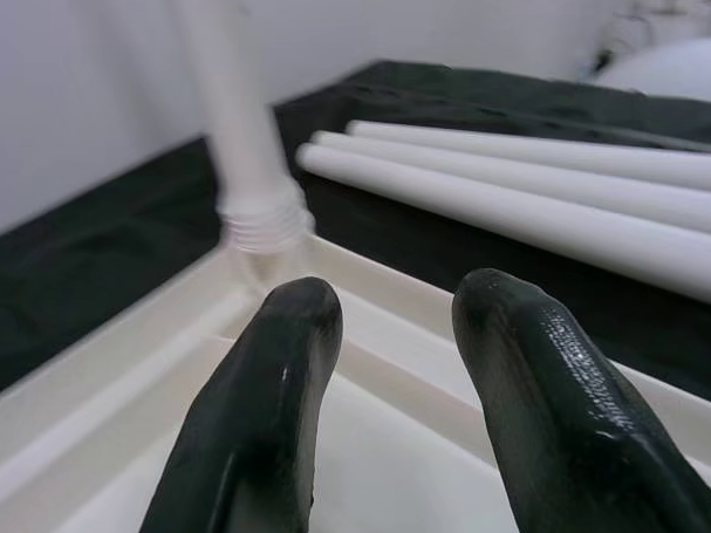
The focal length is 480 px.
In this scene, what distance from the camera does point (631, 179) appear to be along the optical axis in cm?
30.3

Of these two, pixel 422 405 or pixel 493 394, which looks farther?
pixel 422 405

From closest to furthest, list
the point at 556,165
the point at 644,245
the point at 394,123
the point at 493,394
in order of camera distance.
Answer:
1. the point at 493,394
2. the point at 644,245
3. the point at 556,165
4. the point at 394,123

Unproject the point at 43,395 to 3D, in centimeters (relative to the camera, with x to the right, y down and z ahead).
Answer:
(-15.3, 6.3, 23.0)

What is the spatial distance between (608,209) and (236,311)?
234 mm

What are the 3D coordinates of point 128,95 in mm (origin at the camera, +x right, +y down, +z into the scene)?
(-199, -150, 414)

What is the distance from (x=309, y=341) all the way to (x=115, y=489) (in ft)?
0.587

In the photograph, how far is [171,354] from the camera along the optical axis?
25.3cm

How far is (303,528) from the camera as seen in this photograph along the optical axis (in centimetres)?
6.7

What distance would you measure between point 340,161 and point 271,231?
12.3 cm

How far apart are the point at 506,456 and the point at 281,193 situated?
9.24 inches

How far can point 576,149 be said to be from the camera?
0.338 m

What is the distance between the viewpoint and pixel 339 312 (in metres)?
0.093

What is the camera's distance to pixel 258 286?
288 millimetres

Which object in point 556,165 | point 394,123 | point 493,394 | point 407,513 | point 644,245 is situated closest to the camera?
point 493,394

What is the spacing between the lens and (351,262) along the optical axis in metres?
0.278

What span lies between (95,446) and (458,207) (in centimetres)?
24.7

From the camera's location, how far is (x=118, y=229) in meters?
0.361

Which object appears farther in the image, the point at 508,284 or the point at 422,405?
the point at 422,405

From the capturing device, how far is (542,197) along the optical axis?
0.979ft

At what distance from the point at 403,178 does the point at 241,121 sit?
0.416ft

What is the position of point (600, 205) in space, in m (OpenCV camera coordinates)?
(0.153, -0.038, 0.296)
